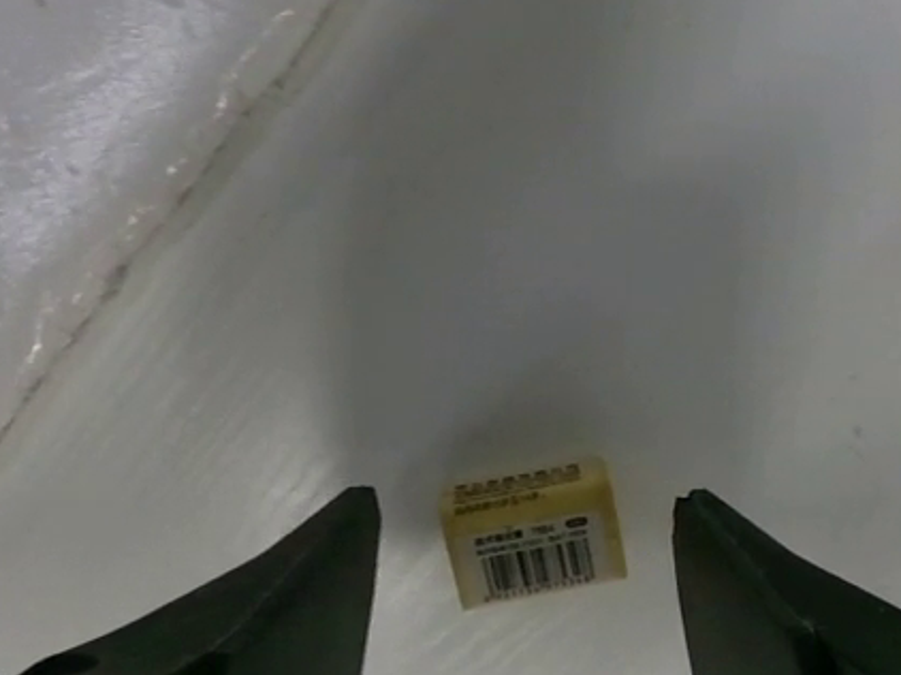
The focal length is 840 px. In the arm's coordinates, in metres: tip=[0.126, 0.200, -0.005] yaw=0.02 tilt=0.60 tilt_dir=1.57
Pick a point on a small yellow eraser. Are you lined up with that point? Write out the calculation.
Small yellow eraser: pixel (528, 535)
Going straight down, the gripper lands at: (522, 505)
Error right in the picture ~ 0.001 m
Error up in the picture ~ -0.006 m
Picture right, in the arm's axes = (cos(yaw), sin(yaw)) = (cos(0.02), sin(0.02)) = (1.000, 0.020)
Picture up, in the arm's axes = (-sin(yaw), cos(yaw)) = (-0.020, 1.000)
Move = error right * picture right + error up * picture up = 0.001 * (1.000, 0.020) + (-0.006) * (-0.020, 1.000) = (0.001, -0.006) m
Target = tip + move = (0.126, 0.200) + (0.001, -0.006) = (0.127, 0.194) m
Distance to move = sqrt(0.001**2 + (-0.006)**2) = 0.006 m
Lined up (within 0.02 m)? 0.006 < 0.02, so yes
